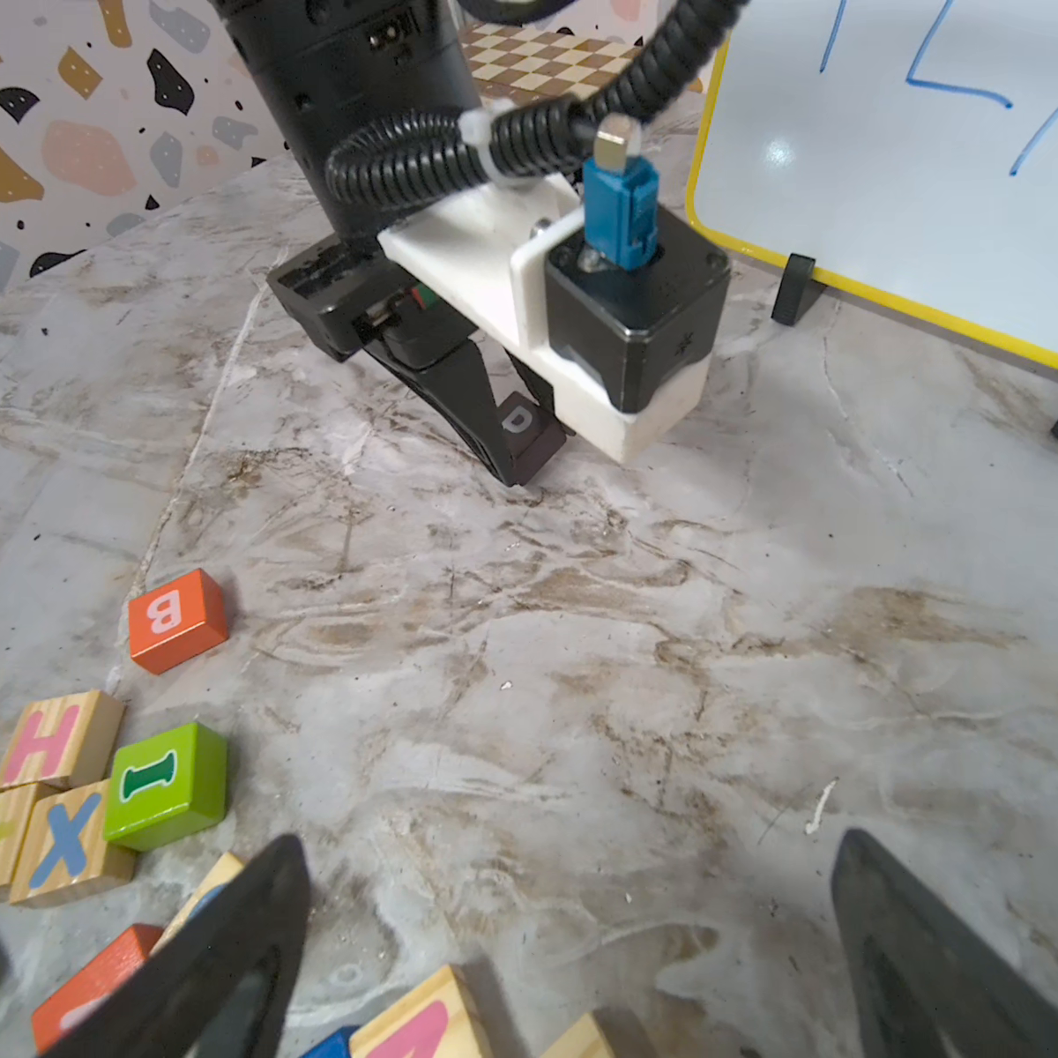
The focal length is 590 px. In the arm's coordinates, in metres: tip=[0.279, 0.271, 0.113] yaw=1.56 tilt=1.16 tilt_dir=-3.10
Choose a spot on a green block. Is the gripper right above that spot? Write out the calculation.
Green block: pixel (169, 773)
Where the gripper would land: (613, 949)
Error right in the picture ≈ -0.143 m
Error up in the picture ≈ 0.042 m
Picture right, in the arm's axes = (cos(yaw), sin(yaw)) = (cos(1.56), sin(1.56)) = (0.011, 1.000)
Picture up, in the arm's axes = (-sin(yaw), cos(yaw)) = (-1.000, 0.011)
Move = error right × picture right + error up × picture up = -0.143 × (0.011, 1.000) + 0.042 × (-1.000, 0.011) = (-0.044, -0.143) m
Goal = tip + move = (0.279, 0.271) + (-0.044, -0.143) = (0.235, 0.128) m
Length of the move = √((-0.044)² + (-0.143)²) = 0.150 m
Lined up (within 0.02 m)? 0.150 ≥ 0.02, so no
